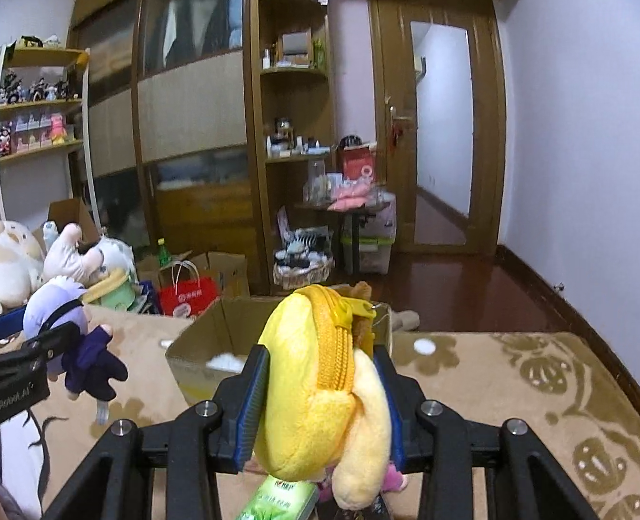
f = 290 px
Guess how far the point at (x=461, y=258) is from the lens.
76.8 in
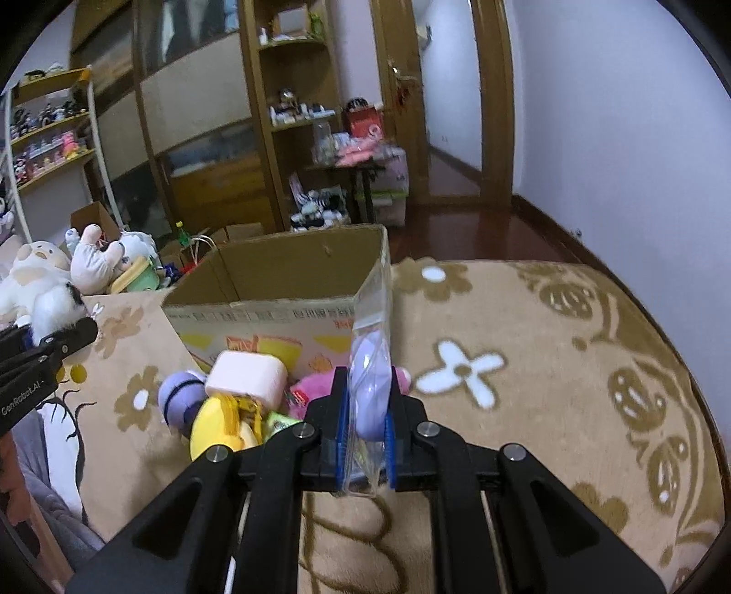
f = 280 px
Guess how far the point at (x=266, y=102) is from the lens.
38.7 in
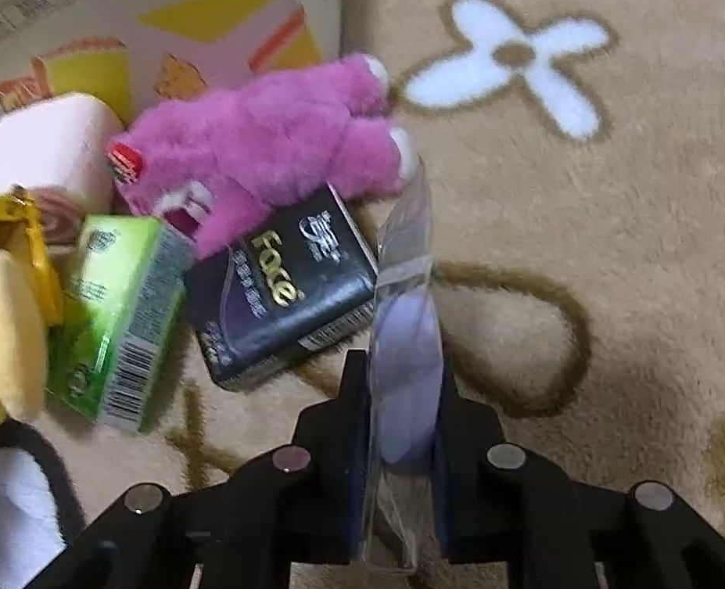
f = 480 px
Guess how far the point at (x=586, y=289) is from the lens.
5.9 in
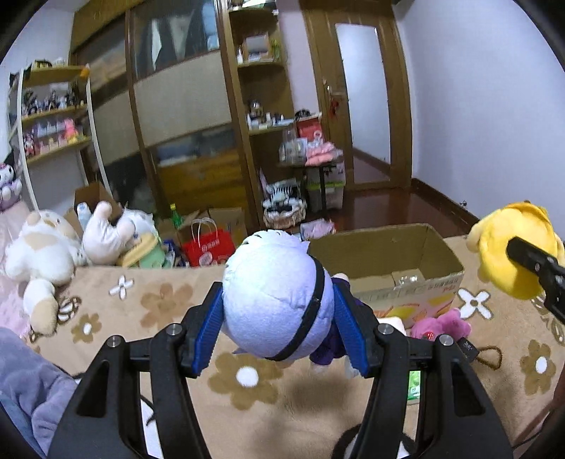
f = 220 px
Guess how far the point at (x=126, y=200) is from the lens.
58.9 in
